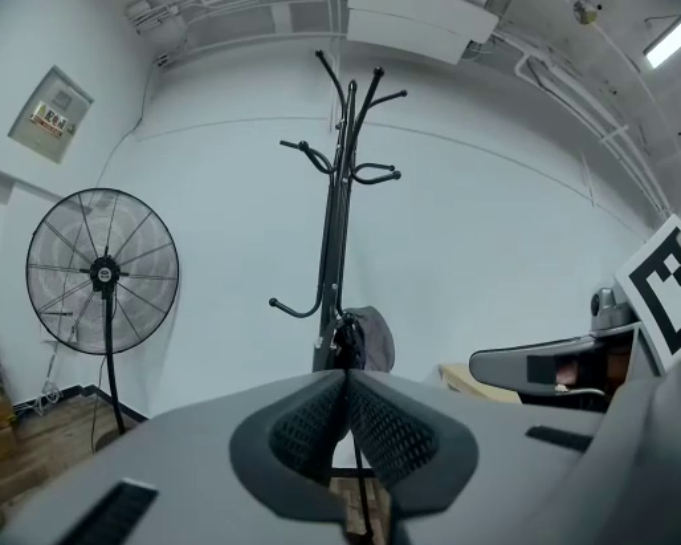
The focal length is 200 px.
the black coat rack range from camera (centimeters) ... 46.0
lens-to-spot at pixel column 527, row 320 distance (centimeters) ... 102.8
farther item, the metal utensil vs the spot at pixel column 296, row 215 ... No metal utensil in this image.
